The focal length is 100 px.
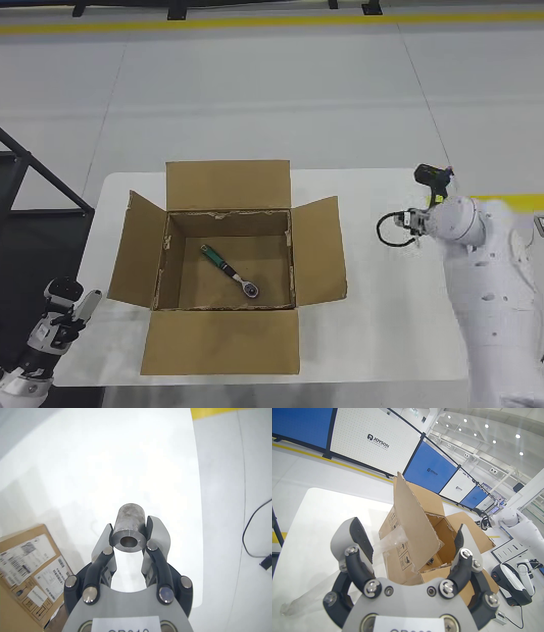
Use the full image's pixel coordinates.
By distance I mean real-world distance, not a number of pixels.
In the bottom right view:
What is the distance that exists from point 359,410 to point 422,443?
1.236 m

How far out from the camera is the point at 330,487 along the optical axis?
1.326 meters

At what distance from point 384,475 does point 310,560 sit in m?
2.488

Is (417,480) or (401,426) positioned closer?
(401,426)

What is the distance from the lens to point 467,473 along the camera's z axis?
9.854 ft

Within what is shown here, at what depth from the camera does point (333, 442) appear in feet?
5.365

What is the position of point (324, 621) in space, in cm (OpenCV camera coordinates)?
(-18.6, 22.0, 19.5)

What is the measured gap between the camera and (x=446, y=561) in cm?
49.3

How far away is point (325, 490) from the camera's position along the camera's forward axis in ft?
1.421

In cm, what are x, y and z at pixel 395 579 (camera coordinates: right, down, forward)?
(-4.4, 17.4, 29.3)

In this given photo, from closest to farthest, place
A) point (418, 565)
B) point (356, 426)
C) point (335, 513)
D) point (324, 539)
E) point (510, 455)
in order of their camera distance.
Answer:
point (418, 565), point (324, 539), point (335, 513), point (356, 426), point (510, 455)

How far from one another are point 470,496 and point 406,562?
4.438 m

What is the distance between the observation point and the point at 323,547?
29.4cm

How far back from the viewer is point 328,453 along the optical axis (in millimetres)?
1725

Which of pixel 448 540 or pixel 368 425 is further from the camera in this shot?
pixel 368 425

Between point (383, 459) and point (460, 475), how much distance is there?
2.263 metres

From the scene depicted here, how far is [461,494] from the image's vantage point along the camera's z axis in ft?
11.903

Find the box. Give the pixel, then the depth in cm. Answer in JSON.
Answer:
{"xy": [437, 527], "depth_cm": 55.5}
